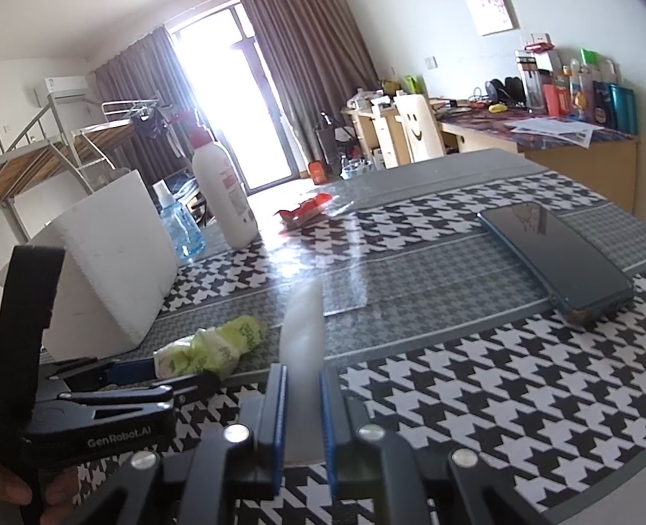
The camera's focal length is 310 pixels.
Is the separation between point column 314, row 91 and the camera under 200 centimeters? No.
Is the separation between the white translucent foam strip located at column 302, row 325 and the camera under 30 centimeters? Yes.
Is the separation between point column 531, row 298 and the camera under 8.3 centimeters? No.
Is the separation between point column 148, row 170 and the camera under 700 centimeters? Yes.
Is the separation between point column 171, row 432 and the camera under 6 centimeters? No.
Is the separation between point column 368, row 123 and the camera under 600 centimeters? Yes.
